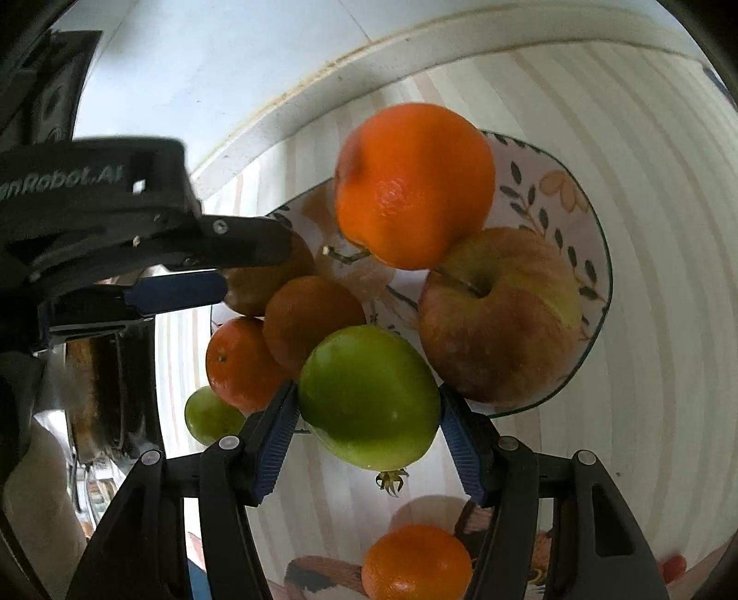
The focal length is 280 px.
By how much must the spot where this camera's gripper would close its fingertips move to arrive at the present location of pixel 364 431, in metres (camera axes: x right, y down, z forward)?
(-0.002, 0.003, -0.040)

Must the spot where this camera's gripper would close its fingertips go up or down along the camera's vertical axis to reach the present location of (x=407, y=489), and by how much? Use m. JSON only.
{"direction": "down", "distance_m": 0.075}

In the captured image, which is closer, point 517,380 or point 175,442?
point 517,380

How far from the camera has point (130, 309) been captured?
9.9cm

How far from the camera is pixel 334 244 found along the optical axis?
0.19m

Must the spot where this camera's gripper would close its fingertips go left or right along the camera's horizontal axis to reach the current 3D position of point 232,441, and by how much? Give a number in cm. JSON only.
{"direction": "left", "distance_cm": 4.1}

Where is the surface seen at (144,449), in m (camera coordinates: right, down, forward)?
(-0.400, 0.245, 0.349)

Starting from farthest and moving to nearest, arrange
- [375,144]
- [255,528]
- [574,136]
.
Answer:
[255,528] → [574,136] → [375,144]

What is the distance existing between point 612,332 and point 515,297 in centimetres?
9.6

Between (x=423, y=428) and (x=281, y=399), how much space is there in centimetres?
5.0

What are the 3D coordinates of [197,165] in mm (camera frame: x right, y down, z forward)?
(-205, -178, 265)

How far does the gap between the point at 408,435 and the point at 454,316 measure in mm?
42

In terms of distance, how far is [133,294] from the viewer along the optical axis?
3.94 inches

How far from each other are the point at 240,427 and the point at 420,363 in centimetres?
17.8

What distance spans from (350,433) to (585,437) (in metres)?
0.13

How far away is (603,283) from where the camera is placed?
9.7 cm

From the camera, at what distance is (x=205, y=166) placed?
0.860ft

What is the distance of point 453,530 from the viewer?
0.442 ft

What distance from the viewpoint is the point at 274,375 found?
0.16m

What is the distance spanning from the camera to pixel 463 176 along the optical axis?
0.10 m

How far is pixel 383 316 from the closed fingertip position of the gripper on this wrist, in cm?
5.4

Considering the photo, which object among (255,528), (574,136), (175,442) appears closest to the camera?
(574,136)

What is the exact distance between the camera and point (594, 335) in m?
0.10

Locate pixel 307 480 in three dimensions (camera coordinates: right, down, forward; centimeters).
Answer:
(-4.5, 12.8, 18.8)

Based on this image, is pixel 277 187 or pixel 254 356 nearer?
pixel 254 356

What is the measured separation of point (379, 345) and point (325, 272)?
110 millimetres

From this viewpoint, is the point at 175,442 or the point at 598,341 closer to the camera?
the point at 598,341
